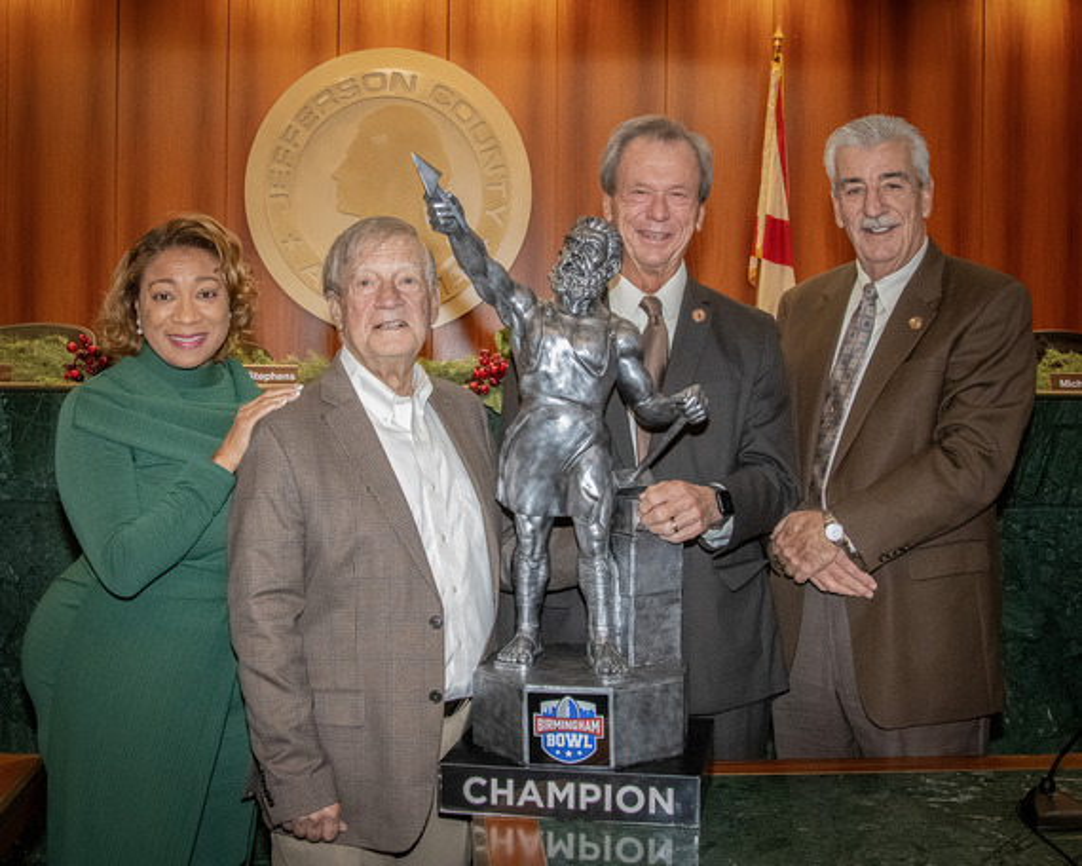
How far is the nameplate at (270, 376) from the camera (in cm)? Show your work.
Edges: (250, 377), (298, 373)
Real span ≈ 14.6 cm
Span in pixels = √((298 - 250)² + (377 - 373)²) = 48 px
Focal length ≈ 1010 px
Distance = focal length × real span / span in pixels = 1010 × 14.6 / 48 = 307.2 cm
